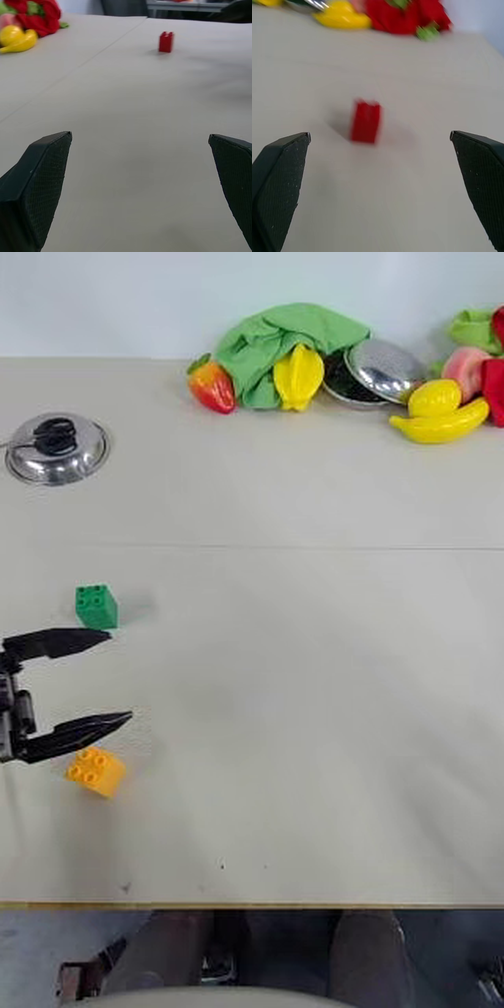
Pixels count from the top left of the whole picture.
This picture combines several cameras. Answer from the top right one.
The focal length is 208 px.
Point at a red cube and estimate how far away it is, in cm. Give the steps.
Location: (365, 122)
Edge pixels: (362, 142), (368, 101)
Span in pixels = √((368 − 362)² + (142 − 101)²) = 41 px
Actual span ≈ 4.4 cm
Distance = focal length × actual span ÷ span in pixels = 208 × 4.4 ÷ 41 = 22.3 cm
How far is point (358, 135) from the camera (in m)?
0.220
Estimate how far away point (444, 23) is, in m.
0.558
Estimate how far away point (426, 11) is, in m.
0.526
